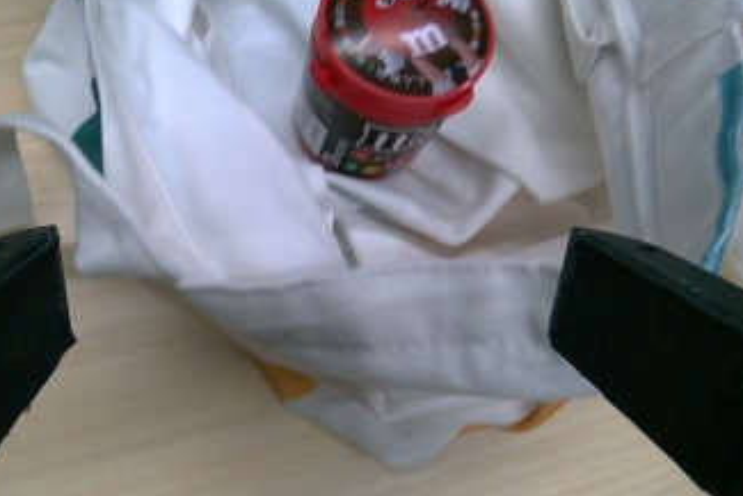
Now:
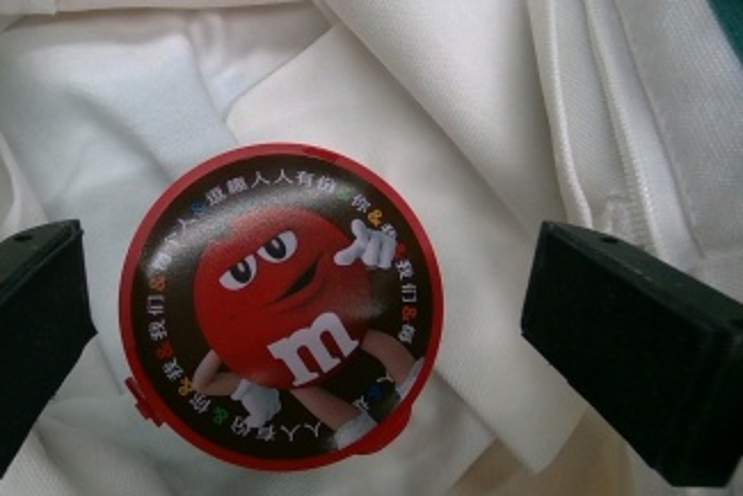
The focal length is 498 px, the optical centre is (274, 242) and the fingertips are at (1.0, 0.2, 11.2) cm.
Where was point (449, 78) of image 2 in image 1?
out of view
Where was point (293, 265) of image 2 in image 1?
[415, 1]
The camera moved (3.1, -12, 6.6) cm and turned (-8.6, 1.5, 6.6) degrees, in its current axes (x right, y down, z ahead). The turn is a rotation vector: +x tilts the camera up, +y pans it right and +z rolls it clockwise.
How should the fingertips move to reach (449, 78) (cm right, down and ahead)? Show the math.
In image 1: out of view, so can't triangulate
Estimated depth ≈ 15.1 cm
Right of the camera = (x - centre x) * depth / focal length = (449 - 274) * 15.1 / 498 = 5.3 cm
Down from the camera = (y - centre y) * depth / focal length = (78 - 242) * 15.1 / 498 = -5.0 cm
From the fingertips = (right, down, depth) - fingertips = (5.3, -5.0, 15.1) - (1.0, 0.2, 11.2) = (4.3, -5.2, 3.9) cm
Is that point where the fingertips would close? no
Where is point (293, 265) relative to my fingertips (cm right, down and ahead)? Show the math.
In image 1: (415, 1)
Lens distortion: small
Without the rotation = (415, 1) rotated by (8.6, -1.5, -6.6) degrees = (378, -113)
Shift in y = -113 - 265 = -378 px
Pixels from centre = -113 - 242 = -355 px
Depth = (focal length * move down - pixels from centre * move ahead) / shift = (498 * (-12) - (-355) * 6.6) / (-378) = (-5976 - (-2343)) / (-378) = -3633 / (-378) = 9.6 cm
Right of the camera = (x - centre x) * depth / focal length = (293 - 274) * 9.6 / 498 = 0.4 cm
Down from the camera = (y - centre y) * depth / focal length = (265 - 242) * 9.6 / 498 = 0.4 cm
From the fingertips = (right, down, depth) - fingertips = (0.4, 0.4, 9.6) - (1.0, 0.2, 11.2) = (-0.6, 0.2, -1.6) cm
Is that point where the fingertips would close? yes
